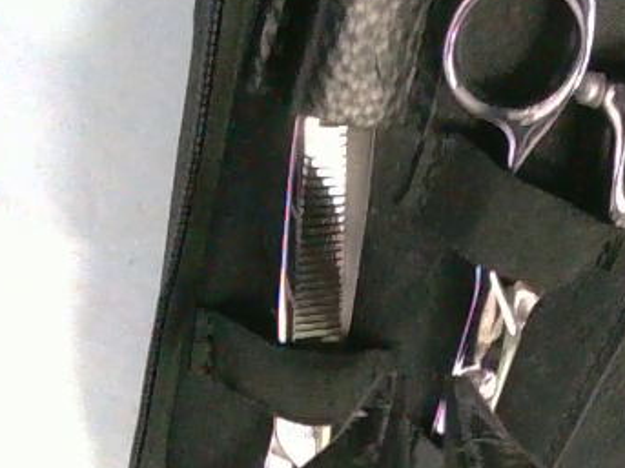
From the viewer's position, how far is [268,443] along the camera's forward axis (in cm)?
17.5

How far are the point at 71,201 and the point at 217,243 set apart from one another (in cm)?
3.4

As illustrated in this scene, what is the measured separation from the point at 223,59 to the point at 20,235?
0.07 metres

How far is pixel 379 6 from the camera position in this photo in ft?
0.39

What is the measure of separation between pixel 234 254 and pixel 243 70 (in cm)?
3.6

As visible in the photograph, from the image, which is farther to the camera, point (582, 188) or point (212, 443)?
point (212, 443)

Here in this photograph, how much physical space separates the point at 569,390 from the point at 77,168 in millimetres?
107

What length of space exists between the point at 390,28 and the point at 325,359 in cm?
6.7

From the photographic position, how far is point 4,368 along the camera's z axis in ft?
0.62

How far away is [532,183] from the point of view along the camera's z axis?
0.438ft

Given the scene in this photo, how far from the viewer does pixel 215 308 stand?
0.524 feet

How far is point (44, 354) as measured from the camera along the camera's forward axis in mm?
186

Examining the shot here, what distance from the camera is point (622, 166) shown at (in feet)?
0.40

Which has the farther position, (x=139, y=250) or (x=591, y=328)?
(x=139, y=250)

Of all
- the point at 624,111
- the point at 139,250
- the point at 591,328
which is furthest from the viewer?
the point at 139,250

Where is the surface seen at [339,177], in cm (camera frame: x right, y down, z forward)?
(0.5, -1.0, 13.8)

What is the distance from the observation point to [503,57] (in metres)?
0.12

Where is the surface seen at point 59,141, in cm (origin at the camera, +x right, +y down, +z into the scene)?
(-4.7, -1.7, 15.9)

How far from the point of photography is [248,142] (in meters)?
0.14

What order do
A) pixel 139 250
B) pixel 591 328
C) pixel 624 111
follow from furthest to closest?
pixel 139 250 > pixel 591 328 > pixel 624 111

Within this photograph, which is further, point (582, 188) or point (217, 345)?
point (217, 345)

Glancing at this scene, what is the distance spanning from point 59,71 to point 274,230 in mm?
48

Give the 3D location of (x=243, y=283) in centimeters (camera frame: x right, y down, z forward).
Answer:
(-1.3, 1.0, 15.5)
